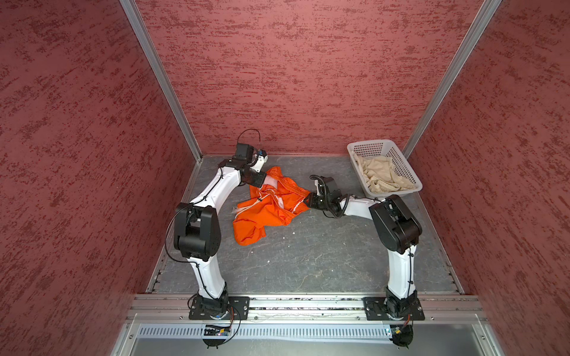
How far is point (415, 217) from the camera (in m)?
0.567
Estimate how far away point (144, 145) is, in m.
0.817
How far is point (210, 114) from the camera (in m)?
1.062
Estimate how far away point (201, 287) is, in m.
0.606
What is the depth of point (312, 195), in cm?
92.6
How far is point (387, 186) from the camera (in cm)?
96.5
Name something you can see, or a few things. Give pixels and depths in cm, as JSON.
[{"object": "beige shorts", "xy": [378, 173], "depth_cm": 110.9}, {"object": "white slotted cable duct", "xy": [145, 331], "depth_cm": 71.1}, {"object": "aluminium front rail", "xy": [262, 306], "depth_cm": 76.6}, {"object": "white plastic laundry basket", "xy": [382, 170], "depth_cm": 111.2}]
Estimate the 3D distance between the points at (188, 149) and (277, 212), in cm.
62.6
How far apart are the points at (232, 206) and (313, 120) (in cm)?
58.3
